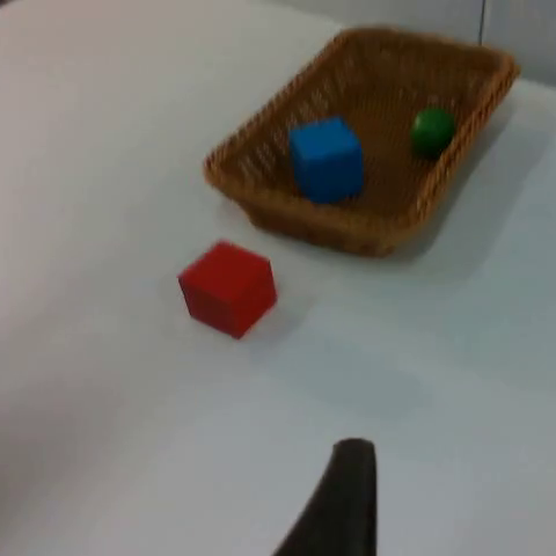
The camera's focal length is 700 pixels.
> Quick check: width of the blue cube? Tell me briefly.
About 5.9 cm across.
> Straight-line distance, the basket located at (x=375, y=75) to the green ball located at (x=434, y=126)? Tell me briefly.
~14.8 cm
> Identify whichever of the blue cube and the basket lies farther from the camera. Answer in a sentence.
The basket is further away.
